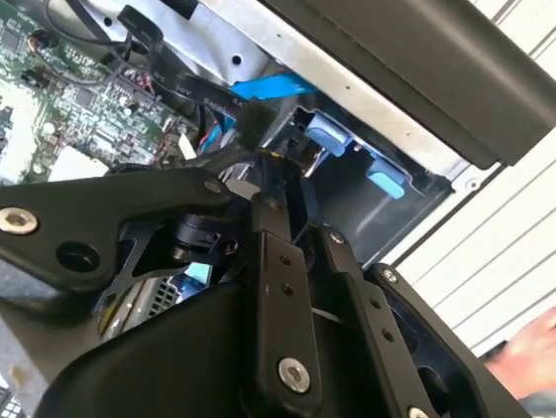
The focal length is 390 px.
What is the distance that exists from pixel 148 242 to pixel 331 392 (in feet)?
0.192

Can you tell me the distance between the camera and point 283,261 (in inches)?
3.73

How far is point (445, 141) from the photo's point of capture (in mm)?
140

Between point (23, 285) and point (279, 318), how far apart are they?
0.146 feet

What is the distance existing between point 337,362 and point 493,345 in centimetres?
42.8

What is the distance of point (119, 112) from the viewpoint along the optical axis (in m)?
0.291

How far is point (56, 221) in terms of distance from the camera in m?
0.072

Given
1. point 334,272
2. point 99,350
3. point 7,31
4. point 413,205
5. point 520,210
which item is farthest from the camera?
point 520,210

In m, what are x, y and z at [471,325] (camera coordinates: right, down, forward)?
(0.200, 0.120, 0.413)

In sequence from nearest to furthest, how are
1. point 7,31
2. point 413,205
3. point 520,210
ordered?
point 413,205 → point 7,31 → point 520,210

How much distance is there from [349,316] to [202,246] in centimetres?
4.4

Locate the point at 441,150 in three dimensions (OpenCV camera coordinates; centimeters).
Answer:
(5.9, -2.1, 14.1)

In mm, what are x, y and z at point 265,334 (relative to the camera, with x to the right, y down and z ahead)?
(-2, 22, 70)

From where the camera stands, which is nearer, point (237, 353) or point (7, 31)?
point (237, 353)

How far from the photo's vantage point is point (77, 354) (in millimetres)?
64

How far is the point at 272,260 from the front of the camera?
91 millimetres

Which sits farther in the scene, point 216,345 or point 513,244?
point 513,244

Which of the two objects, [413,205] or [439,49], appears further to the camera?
[413,205]

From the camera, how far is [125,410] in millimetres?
55

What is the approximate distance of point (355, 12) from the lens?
0.119 meters

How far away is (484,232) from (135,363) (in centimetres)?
35.7

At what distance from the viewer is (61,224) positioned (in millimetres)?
72

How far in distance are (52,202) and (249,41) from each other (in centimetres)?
14.3
